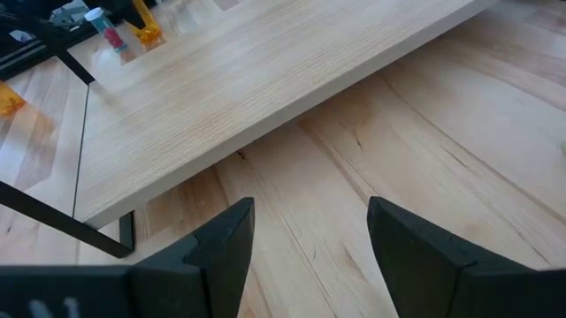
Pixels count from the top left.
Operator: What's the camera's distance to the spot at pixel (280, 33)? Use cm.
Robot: The depth of the spot at pixel (280, 33) is 25.8 centimetres.
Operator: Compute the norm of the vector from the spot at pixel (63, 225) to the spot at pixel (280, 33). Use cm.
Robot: A string stretched from the spot at pixel (63, 225) to the spot at pixel (280, 33) would measure 22.0 centimetres.
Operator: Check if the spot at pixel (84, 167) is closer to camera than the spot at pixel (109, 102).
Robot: Yes.
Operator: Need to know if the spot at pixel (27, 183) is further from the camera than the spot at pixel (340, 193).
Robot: Yes.
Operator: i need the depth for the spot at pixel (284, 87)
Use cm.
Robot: The distance from the camera to the spot at pixel (284, 87) comes out to 20.3 centimetres.
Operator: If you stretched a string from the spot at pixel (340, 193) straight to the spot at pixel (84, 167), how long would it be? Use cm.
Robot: As the crow flies, the spot at pixel (340, 193) to the spot at pixel (84, 167) is 18.8 centimetres.
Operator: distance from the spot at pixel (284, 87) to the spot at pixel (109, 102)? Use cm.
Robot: Measured point to point, the spot at pixel (284, 87) and the spot at pixel (109, 102) are 17.8 centimetres apart.
